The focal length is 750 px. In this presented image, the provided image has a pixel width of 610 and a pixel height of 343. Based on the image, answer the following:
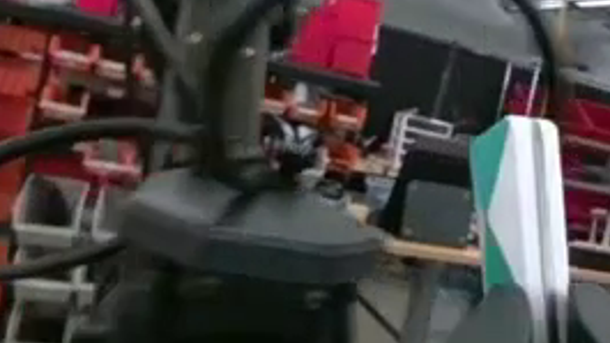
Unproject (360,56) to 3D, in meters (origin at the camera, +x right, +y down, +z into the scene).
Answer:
(0.177, -0.346, 2.257)

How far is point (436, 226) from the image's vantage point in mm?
2317

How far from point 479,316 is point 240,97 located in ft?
0.842

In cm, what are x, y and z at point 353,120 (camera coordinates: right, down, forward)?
(16.0, -15.5, 230.7)

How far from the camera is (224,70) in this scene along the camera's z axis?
33.3cm

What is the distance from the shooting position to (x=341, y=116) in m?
2.291

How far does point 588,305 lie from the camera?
0.090m

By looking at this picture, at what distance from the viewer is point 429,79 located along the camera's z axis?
4.940 meters

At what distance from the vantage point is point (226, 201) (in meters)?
0.212

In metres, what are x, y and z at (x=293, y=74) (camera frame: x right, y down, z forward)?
(-0.019, -0.283, 2.240)

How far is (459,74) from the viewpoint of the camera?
494.0 centimetres

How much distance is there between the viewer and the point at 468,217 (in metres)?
2.333

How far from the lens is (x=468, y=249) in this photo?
233.6 centimetres

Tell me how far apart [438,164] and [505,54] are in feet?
10.131
